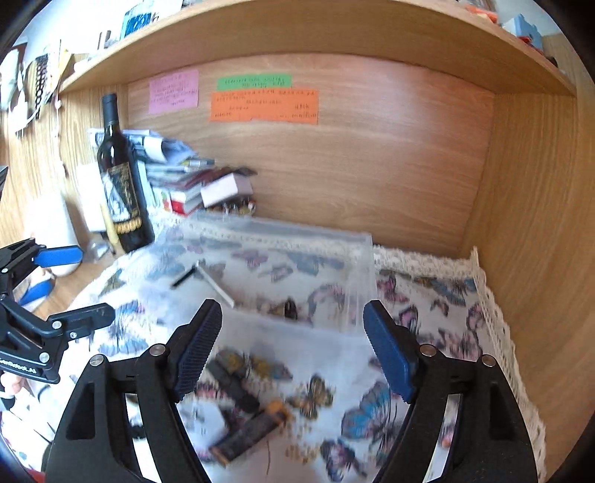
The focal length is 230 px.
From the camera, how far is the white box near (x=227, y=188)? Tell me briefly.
I'd estimate 14.5 inches.
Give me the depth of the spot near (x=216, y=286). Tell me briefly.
Estimated at 11.2 inches.
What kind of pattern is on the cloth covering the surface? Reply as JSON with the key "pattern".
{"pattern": "butterflies"}
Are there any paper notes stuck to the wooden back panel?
Yes, there are paper notes stuck to the wooden panel.
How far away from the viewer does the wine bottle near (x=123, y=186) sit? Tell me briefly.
It's roughly 11.3 inches from the lens.
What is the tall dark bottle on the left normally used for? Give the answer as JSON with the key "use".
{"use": "holding and pouring wine"}
